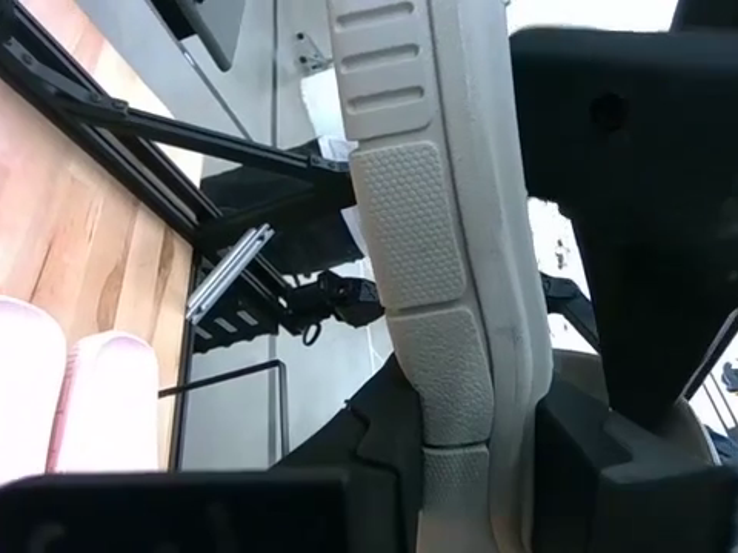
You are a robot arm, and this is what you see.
The spot at 468,194 appears at a camera distance of 7.5 cm.
The spot at 409,295 appears at a camera distance of 7.9 cm.
The spot at 655,347 appears at a camera distance of 11.7 cm.
The spot at 305,29 appears at a camera distance of 476.2 cm.
The spot at 88,512 appears at a camera distance of 3.7 cm.
The spot at 145,392 appears at a camera distance of 40.3 cm.
The actual distance between the spot at 145,392 and the spot at 468,194 is close to 39.2 cm.
